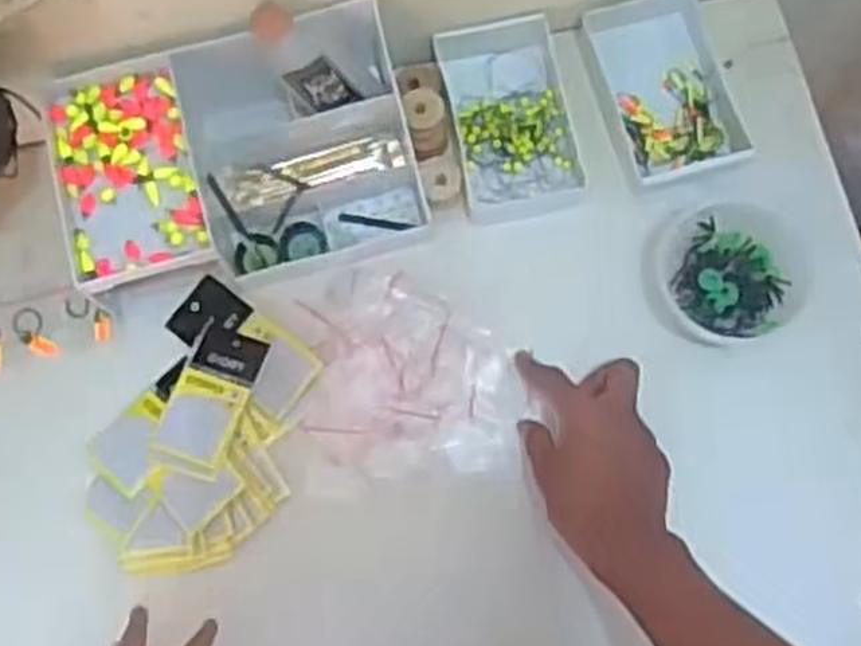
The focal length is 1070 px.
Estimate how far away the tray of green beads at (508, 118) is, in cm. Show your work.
Edges: (490, 22), (533, 212)
Physical span ≈ 14.0 cm
Span in the image = sqrt((533 - 490)^2 + (212 - 22)^2) = 195 px
Distance from the camera = focal length * physical span / span in the image = 1070 * 14.0 / 195 = 76.8 cm
